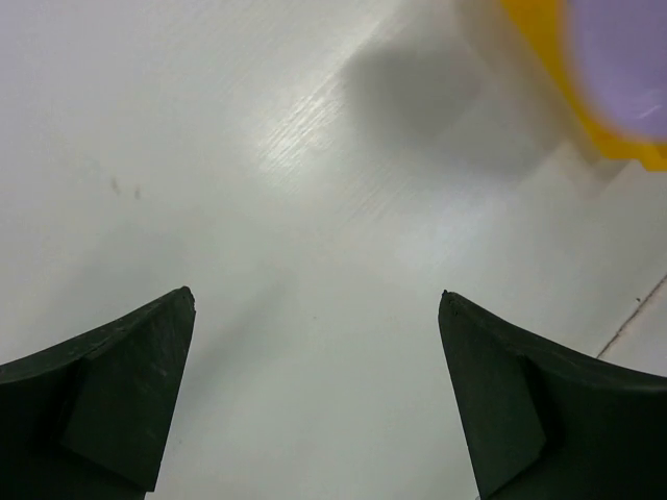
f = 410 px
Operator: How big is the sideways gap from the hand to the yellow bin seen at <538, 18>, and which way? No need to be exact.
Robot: Right: 18cm
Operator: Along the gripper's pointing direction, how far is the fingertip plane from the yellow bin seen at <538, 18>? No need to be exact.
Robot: Approximately 29cm
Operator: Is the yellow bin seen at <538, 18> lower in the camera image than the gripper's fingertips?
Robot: No
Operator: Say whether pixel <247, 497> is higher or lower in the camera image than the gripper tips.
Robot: Lower
